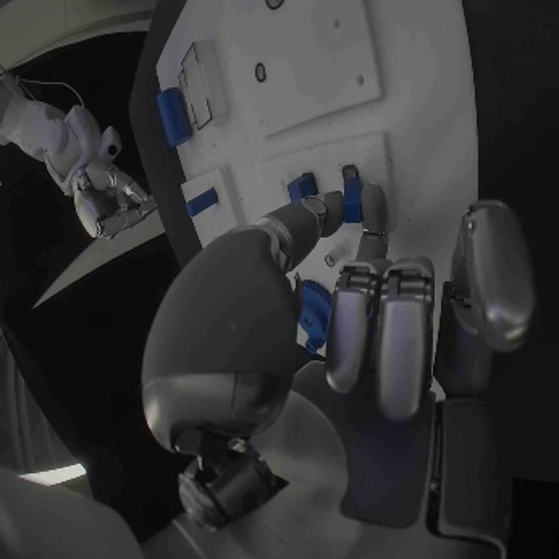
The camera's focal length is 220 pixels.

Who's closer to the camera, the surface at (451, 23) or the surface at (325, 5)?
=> The surface at (451, 23) is the nearer one.
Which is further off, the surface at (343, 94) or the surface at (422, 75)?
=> Looks like the surface at (343, 94).
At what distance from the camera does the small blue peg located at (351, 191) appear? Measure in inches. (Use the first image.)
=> 4.7 in from the camera.
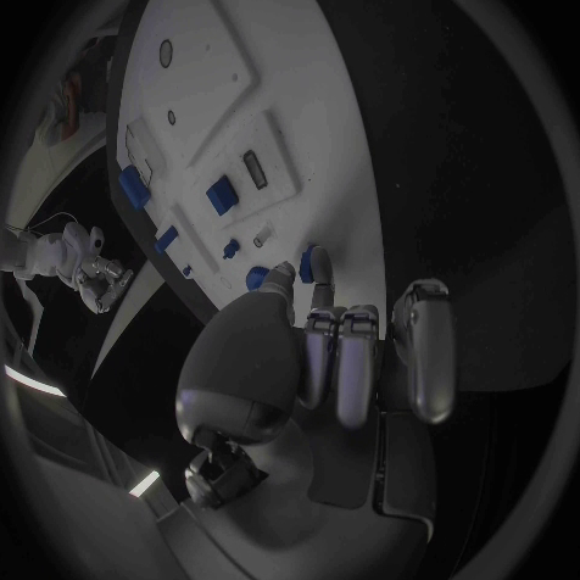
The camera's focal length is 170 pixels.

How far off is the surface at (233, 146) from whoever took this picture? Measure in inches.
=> 4.0 in from the camera.
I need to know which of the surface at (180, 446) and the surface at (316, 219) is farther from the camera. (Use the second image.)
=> The surface at (180, 446), I'd say.
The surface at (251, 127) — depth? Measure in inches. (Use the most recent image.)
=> Estimated at 3.4 in.
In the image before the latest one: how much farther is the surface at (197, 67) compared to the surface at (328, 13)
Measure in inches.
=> Roughly 3.3 in farther from the camera.
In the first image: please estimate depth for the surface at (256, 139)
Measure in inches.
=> It's 7.2 in away.
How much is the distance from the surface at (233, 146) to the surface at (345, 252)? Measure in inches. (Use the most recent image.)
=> That's roughly 4.3 in.
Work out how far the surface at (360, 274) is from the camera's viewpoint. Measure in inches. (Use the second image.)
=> I'd estimate 5.4 in.
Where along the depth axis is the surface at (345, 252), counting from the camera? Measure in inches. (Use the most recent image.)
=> 5.2 in, roughly.
